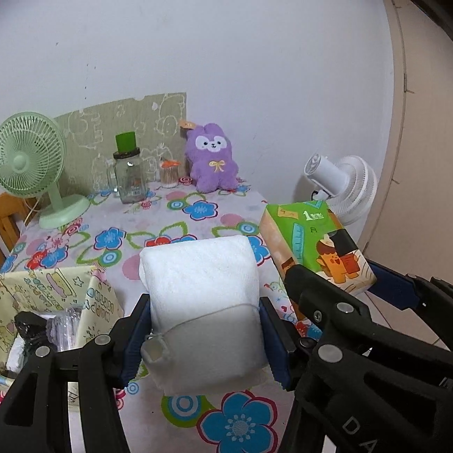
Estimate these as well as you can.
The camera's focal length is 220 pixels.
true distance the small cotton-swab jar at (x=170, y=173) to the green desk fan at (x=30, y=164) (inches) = 15.0
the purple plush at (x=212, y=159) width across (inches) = 5.0
